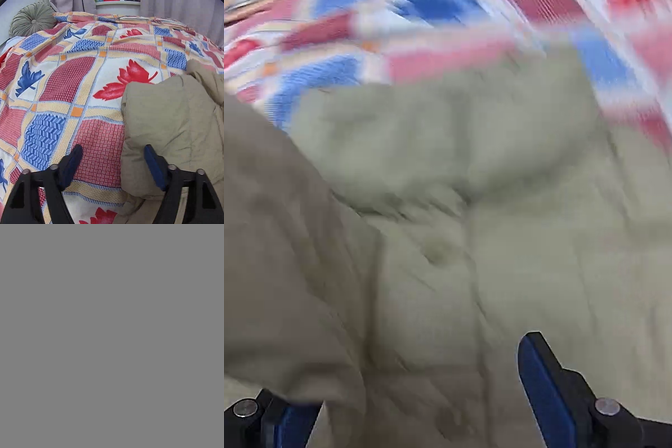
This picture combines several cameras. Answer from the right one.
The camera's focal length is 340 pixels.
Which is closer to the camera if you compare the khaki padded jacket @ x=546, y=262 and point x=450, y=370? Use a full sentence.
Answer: In this photo, of the khaki padded jacket @ x=546, y=262 and point x=450, y=370, the one closer to the camera is point x=450, y=370.
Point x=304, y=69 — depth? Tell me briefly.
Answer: The camera is separated from point x=304, y=69 by 34.6 cm.
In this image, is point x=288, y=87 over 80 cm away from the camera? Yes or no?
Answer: no
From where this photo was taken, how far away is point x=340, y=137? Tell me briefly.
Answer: The distance between the lens and point x=340, y=137 is 22.4 cm.
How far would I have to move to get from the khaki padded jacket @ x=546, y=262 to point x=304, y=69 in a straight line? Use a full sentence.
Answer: The khaki padded jacket @ x=546, y=262 and point x=304, y=69 sit about 33.4 cm from each other.
